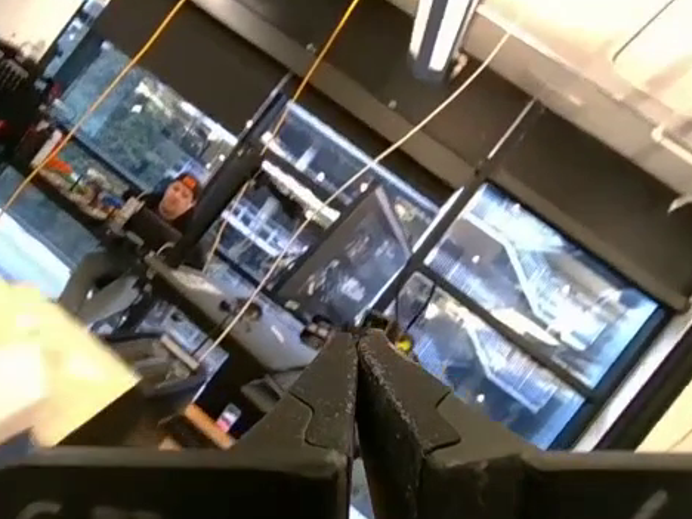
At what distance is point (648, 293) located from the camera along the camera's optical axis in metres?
3.443

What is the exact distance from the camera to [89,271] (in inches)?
97.76

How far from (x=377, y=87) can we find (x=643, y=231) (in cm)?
211.8

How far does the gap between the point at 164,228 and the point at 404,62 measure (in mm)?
2245

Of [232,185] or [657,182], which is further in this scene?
[657,182]

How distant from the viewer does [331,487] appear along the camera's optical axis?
36mm

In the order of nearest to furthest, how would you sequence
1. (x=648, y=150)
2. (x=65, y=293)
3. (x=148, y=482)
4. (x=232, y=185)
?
1. (x=148, y=482)
2. (x=232, y=185)
3. (x=65, y=293)
4. (x=648, y=150)

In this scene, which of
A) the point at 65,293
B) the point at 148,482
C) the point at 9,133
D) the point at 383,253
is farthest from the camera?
the point at 65,293

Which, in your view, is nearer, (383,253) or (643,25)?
(383,253)

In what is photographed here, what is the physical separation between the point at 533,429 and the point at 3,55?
387.0 centimetres

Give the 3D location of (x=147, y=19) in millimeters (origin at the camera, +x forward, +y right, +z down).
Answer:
(3628, -1561, -1879)

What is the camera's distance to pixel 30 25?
322.1 centimetres

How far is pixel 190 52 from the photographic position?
3617 mm

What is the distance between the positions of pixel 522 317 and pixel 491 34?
1.965 metres

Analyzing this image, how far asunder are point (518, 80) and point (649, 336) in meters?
2.003

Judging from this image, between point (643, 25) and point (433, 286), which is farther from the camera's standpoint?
point (433, 286)

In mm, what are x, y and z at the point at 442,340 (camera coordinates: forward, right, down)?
(3593, 703, 601)

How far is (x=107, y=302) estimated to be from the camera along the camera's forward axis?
236.2 cm

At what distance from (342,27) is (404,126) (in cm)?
88.8

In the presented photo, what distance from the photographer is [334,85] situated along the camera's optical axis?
3579 mm

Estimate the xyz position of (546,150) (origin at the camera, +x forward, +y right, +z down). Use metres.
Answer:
(3.546, 1.417, -0.780)

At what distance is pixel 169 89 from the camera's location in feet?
11.854

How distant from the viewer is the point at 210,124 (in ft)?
11.735
